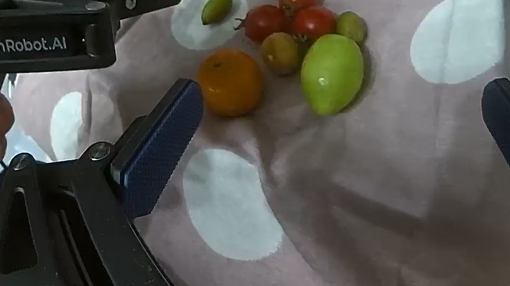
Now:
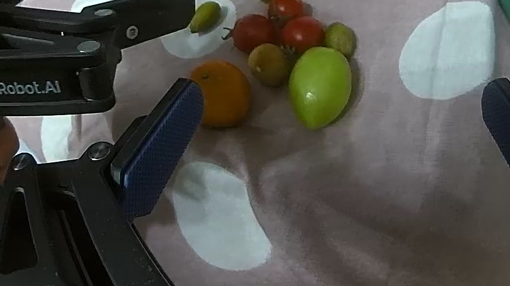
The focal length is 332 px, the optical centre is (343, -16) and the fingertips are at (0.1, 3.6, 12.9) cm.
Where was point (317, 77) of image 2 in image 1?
[329, 64]
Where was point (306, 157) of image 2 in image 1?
[318, 143]
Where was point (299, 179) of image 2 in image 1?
[311, 165]
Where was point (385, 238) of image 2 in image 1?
[397, 224]
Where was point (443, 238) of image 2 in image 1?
[455, 222]
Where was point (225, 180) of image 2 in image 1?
[237, 167]
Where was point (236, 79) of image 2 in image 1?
[248, 67]
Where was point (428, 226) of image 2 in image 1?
[440, 211]
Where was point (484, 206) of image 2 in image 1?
[497, 189]
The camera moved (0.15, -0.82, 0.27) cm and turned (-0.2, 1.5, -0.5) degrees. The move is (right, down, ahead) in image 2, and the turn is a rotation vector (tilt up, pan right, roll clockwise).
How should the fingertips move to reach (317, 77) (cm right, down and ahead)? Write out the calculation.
In image 1: (329, 64)
Lens distortion: too large to triangulate
Depth ~ 17.6 cm
Right of the camera ~ -1.4 cm
Down from the camera ~ 5.1 cm
Offset = (right, down, depth) - fingertips = (-1.4, 5.1, 17.6) - (0.1, 3.6, 12.9) = (-1.5, 1.5, 4.7) cm
Between the fingers? no
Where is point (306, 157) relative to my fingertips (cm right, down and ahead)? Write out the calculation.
In image 1: (318, 143)
Lens distortion: too large to triangulate
Depth ~ 15.8 cm
Right of the camera ~ -2.0 cm
Down from the camera ~ 9.2 cm
Offset = (right, down, depth) - fingertips = (-2.0, 9.2, 15.8) - (0.1, 3.6, 12.9) = (-2.1, 5.6, 2.9) cm
Between the fingers? no
